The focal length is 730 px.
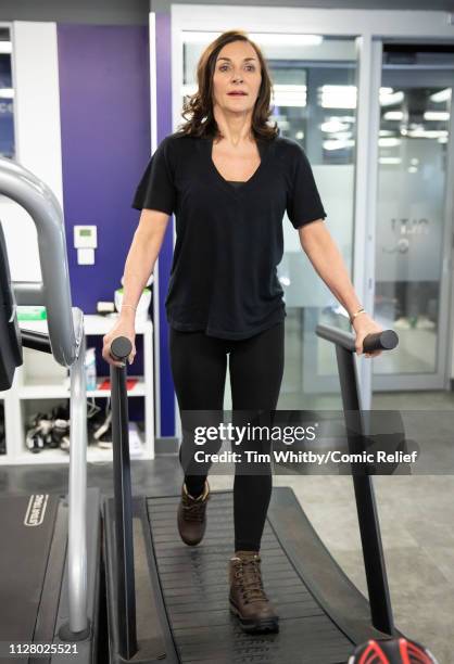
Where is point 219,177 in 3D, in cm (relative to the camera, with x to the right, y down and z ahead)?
(-2, -45, 212)

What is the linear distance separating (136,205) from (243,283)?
1.41 ft

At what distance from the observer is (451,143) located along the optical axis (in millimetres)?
5574

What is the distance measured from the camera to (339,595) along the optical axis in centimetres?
244

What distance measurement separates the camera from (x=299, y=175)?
2182 millimetres

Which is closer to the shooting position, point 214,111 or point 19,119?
point 214,111

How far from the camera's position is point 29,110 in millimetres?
4328

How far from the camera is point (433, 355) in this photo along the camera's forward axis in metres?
5.82

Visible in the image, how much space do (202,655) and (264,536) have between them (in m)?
0.85

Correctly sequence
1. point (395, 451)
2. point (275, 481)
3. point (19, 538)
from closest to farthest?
point (395, 451)
point (19, 538)
point (275, 481)

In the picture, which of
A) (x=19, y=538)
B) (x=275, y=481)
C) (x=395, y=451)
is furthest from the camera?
(x=275, y=481)

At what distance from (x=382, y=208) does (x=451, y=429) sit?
3347mm

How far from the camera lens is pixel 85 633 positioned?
2.02m

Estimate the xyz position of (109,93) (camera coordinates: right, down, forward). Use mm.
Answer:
(-705, -1427, 4375)

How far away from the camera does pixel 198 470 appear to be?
7.84 ft

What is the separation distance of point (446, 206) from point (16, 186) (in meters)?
4.99

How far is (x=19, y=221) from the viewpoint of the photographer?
4.41 metres

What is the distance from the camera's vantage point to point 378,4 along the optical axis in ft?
13.9

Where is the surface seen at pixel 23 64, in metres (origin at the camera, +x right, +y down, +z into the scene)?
(-1.19, -1.56, 4.26)

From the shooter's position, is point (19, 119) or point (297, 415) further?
point (19, 119)

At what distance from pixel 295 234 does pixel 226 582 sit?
8.34ft

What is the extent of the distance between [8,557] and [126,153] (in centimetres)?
271
